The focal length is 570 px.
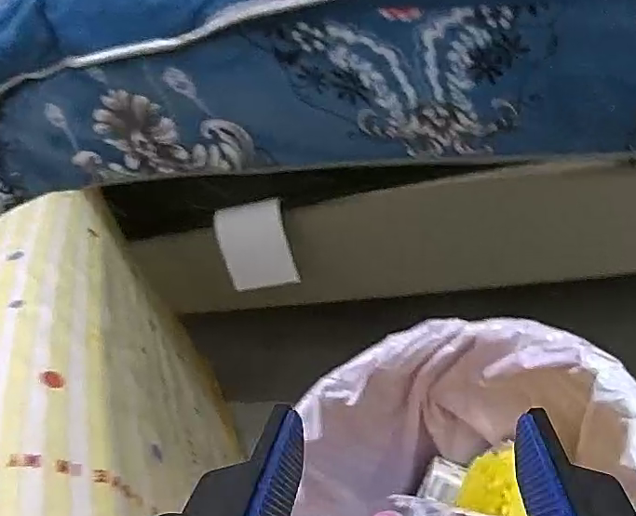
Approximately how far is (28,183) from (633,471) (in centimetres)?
70.8

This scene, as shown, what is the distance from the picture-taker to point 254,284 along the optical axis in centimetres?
66.4

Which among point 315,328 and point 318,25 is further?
point 315,328

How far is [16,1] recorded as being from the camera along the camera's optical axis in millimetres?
530

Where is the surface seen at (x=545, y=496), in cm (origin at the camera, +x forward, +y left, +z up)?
(8.9, -3.9, -4.2)

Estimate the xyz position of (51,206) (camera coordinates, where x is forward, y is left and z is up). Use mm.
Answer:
(537, 272, 53)

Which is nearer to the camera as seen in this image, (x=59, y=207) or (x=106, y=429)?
(x=106, y=429)

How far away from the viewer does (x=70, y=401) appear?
1.049 ft

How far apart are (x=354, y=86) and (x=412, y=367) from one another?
23.9 cm

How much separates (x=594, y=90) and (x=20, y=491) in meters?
0.49

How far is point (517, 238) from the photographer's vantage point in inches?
23.03

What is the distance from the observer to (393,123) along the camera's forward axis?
0.49 m

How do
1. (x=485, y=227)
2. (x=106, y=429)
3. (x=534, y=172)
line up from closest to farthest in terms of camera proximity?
(x=106, y=429) → (x=534, y=172) → (x=485, y=227)

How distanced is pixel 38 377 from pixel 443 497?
30.4cm

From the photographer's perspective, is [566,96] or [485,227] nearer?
[566,96]

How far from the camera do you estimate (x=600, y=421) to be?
1.153 feet

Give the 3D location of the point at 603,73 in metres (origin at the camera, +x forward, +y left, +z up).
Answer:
(0.412, -0.229, 0.155)

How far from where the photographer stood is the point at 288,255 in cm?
63.6

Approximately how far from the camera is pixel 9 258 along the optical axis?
44.3cm

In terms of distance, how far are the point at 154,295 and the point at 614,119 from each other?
543 mm

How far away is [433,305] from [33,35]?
62.8 cm

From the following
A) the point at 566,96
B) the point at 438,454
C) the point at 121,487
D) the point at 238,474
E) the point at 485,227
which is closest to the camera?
the point at 238,474

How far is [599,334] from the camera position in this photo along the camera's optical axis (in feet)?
2.25
